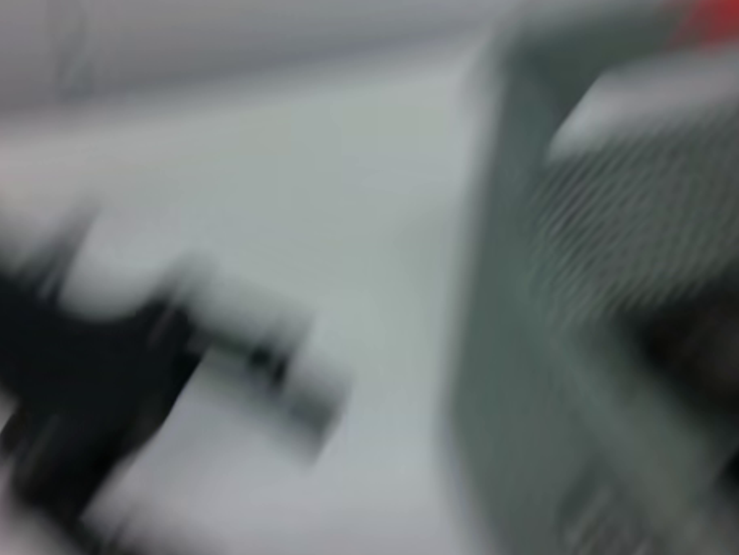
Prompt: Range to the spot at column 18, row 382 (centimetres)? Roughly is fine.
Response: 34 cm

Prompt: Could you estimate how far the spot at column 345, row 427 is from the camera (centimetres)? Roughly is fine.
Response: 50 cm

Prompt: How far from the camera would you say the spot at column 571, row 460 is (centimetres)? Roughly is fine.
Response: 35 cm

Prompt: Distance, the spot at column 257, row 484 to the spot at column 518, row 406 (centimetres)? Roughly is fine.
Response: 15 cm

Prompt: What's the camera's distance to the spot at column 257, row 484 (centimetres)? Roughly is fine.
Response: 47 cm

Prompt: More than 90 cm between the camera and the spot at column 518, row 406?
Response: no

